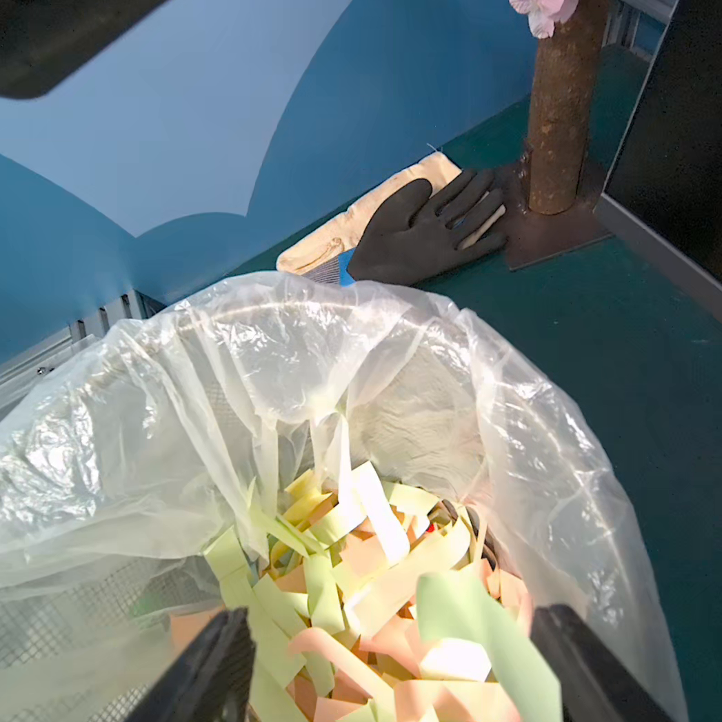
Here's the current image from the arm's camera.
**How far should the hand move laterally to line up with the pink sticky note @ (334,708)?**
Left by 0.030 m.

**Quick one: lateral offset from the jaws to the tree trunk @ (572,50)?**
Right by 0.144 m.

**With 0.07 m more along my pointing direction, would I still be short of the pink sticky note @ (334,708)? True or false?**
True.

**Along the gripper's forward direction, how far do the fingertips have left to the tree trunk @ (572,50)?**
About 0.367 m.

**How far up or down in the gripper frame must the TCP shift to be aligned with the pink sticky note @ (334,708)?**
Down by 0.190 m.

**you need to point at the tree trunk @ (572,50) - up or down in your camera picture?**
Up.

